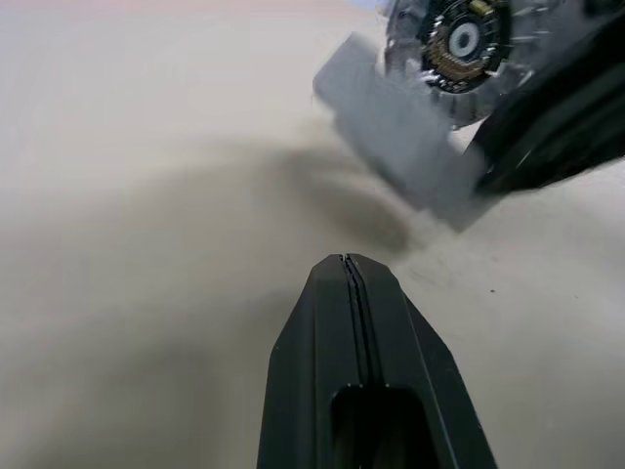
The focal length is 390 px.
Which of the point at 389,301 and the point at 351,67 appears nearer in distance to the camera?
the point at 389,301

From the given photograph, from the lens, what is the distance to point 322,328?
0.065 metres

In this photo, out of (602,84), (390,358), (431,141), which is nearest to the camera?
(390,358)

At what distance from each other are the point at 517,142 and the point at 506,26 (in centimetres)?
4.3

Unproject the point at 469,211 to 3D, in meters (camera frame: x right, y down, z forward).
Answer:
(0.056, -0.009, 0.136)

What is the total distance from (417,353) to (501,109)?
0.319ft

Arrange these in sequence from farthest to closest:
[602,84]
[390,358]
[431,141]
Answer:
[431,141]
[602,84]
[390,358]

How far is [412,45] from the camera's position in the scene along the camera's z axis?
14.4cm

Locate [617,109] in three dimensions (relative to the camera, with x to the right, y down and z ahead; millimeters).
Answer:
(83, -34, 102)

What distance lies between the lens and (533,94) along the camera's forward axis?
4.56 inches

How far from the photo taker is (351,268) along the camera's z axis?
8.2 centimetres

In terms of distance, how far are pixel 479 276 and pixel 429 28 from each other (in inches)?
4.20

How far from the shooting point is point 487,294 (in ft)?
0.548

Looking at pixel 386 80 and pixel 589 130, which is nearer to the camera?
pixel 589 130

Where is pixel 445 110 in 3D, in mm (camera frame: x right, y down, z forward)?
(51, -47, 142)

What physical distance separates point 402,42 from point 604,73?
6.7 centimetres

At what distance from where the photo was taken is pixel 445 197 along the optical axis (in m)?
0.134

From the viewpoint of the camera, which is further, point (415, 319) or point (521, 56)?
point (521, 56)

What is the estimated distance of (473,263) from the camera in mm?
181

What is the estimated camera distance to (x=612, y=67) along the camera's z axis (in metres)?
0.103

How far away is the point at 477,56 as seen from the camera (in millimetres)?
136

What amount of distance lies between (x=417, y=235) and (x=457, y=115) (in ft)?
0.206

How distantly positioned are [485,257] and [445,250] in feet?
0.068
